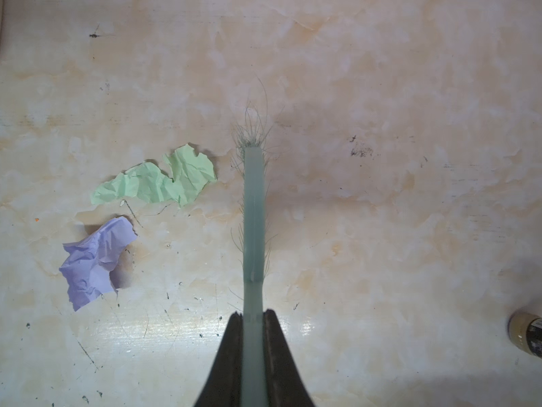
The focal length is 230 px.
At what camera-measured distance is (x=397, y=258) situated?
0.271 metres

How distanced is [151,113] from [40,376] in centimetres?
27.3

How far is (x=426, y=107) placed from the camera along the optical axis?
284 millimetres

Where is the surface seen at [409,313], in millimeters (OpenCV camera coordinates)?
(151, 112, 270)

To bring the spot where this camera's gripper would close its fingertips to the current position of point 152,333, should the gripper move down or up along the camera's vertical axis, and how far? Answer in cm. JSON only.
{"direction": "down", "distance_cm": 7.9}

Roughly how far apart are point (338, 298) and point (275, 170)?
0.148 m

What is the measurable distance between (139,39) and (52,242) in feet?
0.741

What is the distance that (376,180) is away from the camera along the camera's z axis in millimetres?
271

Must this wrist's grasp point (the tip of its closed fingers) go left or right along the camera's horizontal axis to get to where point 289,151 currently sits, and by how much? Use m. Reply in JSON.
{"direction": "right", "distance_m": 0.028}

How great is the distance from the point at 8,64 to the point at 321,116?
34.9 cm

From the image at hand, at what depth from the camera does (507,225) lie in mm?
292

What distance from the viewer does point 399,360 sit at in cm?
26.6

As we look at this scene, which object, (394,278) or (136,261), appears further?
(394,278)

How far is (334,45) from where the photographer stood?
10.70 inches

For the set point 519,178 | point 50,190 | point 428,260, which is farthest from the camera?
point 519,178

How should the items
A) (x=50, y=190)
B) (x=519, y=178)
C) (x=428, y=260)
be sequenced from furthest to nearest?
(x=519, y=178), (x=428, y=260), (x=50, y=190)

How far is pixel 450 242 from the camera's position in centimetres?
28.0

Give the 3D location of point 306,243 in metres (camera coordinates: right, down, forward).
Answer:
(0.037, 0.040, 0.257)

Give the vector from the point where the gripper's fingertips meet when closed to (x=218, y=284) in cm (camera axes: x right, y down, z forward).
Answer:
(-4.7, 3.3, 14.6)

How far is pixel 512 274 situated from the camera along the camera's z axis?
0.950ft

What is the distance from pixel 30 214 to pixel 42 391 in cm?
16.5

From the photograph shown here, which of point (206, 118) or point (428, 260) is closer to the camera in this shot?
point (206, 118)

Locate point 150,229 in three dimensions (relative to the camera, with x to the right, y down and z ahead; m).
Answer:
(-0.129, 0.026, 0.234)

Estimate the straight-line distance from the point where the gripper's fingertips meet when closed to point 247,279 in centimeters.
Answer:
1.6

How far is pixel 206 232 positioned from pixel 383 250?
198 millimetres

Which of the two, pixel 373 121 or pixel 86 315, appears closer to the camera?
pixel 86 315

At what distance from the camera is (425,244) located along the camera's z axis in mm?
276
